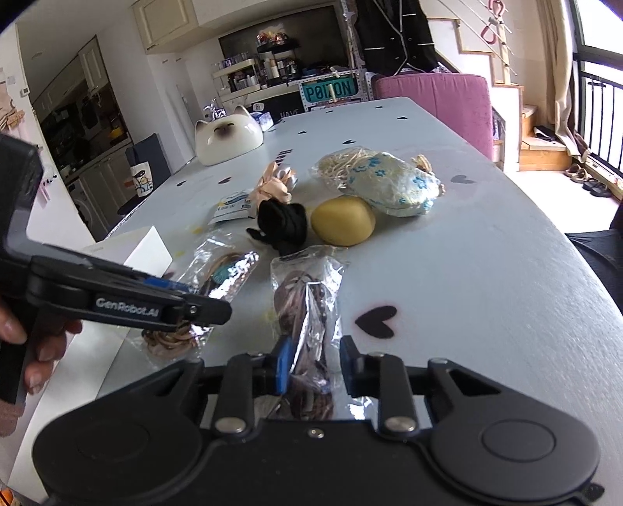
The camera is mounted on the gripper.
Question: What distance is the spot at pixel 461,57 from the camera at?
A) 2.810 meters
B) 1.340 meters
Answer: B)

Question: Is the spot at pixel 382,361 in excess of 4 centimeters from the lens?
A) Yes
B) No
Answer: A)

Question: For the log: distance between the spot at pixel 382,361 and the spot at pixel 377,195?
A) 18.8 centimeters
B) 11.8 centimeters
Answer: A)

